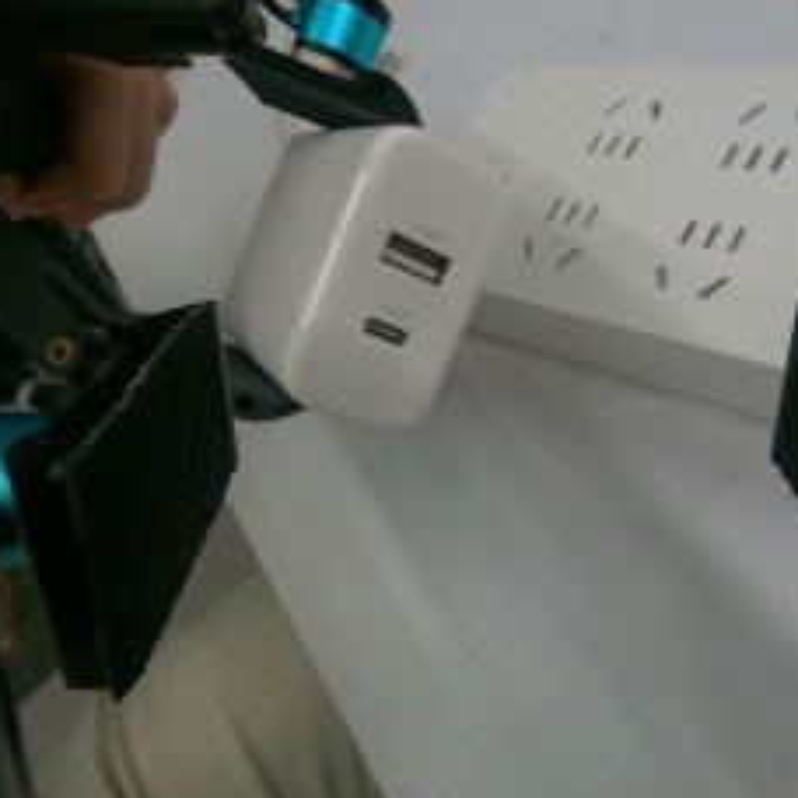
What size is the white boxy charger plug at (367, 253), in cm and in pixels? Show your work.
Physical span ≈ 4.6 cm
Endpoints: (307, 405), (416, 132)
Apparent span = √((416 − 307)² + (405 − 132)²) = 294 px
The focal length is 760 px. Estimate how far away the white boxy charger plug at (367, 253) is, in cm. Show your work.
Distance from the camera = focal length × physical span ÷ apparent span = 760 × 4.6 ÷ 294 = 11.9 cm
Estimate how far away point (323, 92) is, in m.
0.134
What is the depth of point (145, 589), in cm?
8.4
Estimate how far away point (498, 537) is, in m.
0.208
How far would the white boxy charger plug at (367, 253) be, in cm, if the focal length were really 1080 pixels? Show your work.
Distance from the camera = focal length × physical span ÷ apparent span = 1080 × 4.6 ÷ 294 = 16.9 cm
